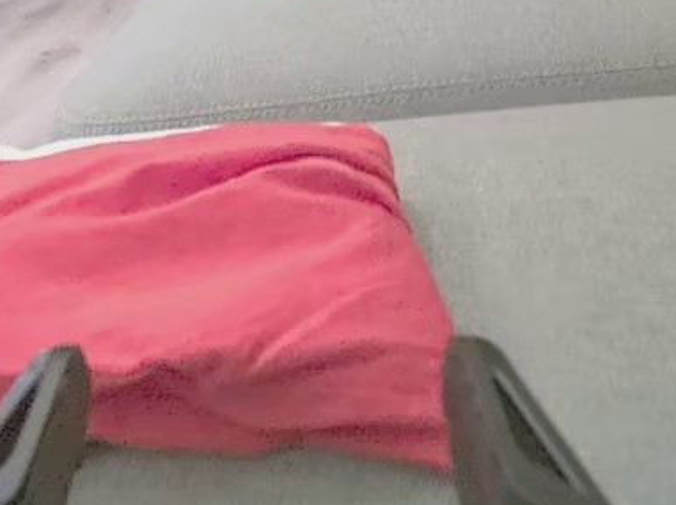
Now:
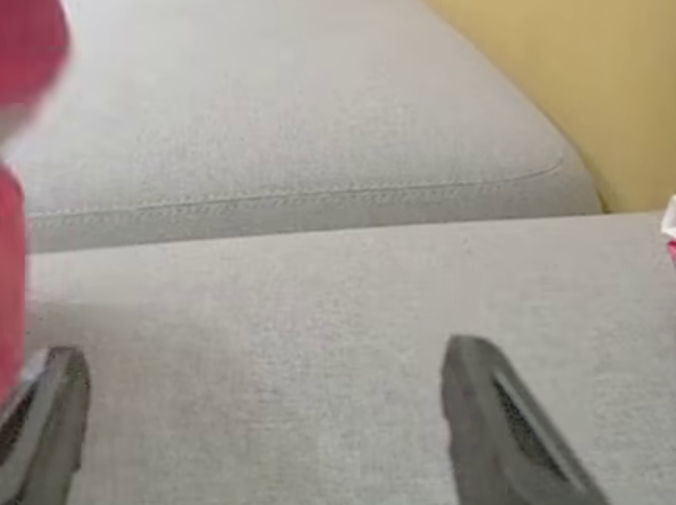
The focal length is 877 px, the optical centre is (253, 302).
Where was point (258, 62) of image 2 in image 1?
out of view
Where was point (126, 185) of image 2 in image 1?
[311, 77]
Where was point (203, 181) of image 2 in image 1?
[387, 71]
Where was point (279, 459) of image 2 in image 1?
[492, 289]
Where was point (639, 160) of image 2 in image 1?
out of view
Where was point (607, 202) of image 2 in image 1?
out of view
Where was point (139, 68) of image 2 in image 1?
out of view
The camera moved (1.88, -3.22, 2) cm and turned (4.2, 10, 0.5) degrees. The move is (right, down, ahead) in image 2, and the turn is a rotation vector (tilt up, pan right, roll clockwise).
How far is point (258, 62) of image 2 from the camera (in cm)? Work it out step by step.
Match in image 1: out of view, so can't triangulate
Estimated depth ≈ 78.1 cm
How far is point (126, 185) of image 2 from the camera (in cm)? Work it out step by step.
Match in image 1: (311, 77)
Lens distortion: small
Corrected for the turn = (311, 77) rotated by (-4.2, -10, -0.5) degrees = (156, 144)
Shift in y = 144 − 185 = -41 px
Pixels from centre = 144 − 302 = -158 px
Depth = (focal length × move down − pixels from centre × move ahead) / shift = (877 × (-3.22) − (-158) × 2) / (-41) = (-2823.94 − (-316)) / (-41) = -2507.94 / (-41) = 61.2 cm
